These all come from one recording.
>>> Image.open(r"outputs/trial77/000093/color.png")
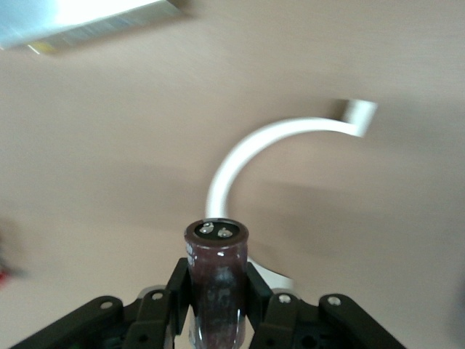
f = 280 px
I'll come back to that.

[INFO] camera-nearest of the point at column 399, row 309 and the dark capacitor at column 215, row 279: dark capacitor at column 215, row 279
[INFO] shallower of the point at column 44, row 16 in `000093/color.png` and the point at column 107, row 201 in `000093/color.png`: point at column 44, row 16 in `000093/color.png`
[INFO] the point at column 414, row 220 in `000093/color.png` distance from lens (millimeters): 239
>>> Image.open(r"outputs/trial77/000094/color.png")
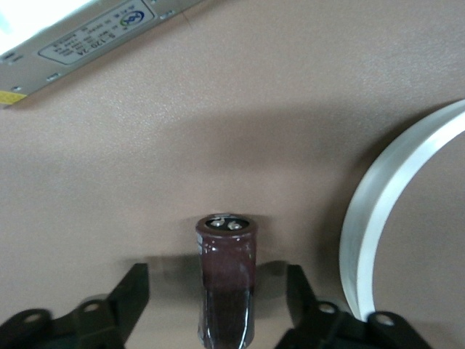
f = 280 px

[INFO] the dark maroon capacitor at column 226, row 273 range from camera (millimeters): 130
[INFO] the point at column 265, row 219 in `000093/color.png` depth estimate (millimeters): 256
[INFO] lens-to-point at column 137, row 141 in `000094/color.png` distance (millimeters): 143
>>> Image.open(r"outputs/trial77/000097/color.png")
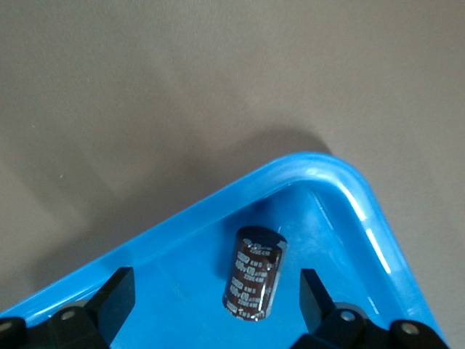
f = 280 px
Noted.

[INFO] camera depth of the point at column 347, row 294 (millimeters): 188
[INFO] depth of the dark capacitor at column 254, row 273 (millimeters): 153
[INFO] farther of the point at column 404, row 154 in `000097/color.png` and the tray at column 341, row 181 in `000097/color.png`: point at column 404, row 154 in `000097/color.png`
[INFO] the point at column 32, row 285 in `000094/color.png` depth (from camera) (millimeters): 159
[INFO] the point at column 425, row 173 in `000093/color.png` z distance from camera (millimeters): 225
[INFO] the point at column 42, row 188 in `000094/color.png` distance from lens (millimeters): 149
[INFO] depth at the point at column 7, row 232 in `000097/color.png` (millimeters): 183
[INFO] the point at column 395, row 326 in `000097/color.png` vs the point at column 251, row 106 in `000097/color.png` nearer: point at column 395, row 326 in `000097/color.png`
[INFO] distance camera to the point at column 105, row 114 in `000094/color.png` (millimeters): 141
